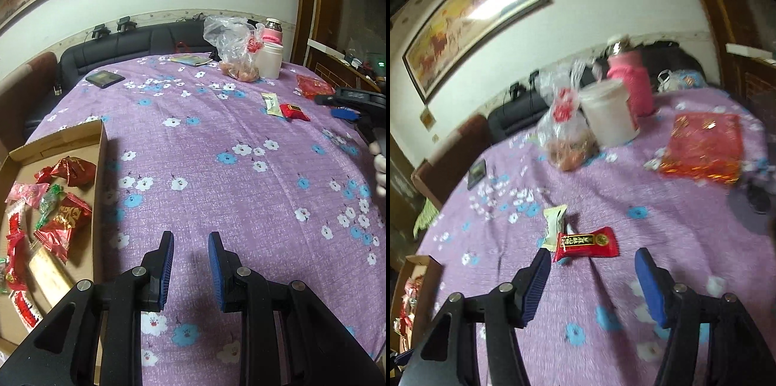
What's the front-to-back distance from the cream packet located at (554,225) to the white tub located at (610,114), relative to the camera, in inches? Answer in JSON.
Answer:
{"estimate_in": 2.3}
How far from the camera would you say the spot at (477,103) is, in inches? Answer in JSON.
Answer:
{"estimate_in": 60.7}
please estimate depth for the red snack packet located at (586,244)
(Unit: inches) Answer in JSON.
Answer:
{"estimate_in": 7.0}
Looking at this photo, what's the depth of the spot at (653,275), in inches? Answer in JSON.
Answer:
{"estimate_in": 3.2}
Distance, the spot at (452,162) to the spot at (477,103), in inches? Answer in JSON.
Answer:
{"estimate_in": 29.7}
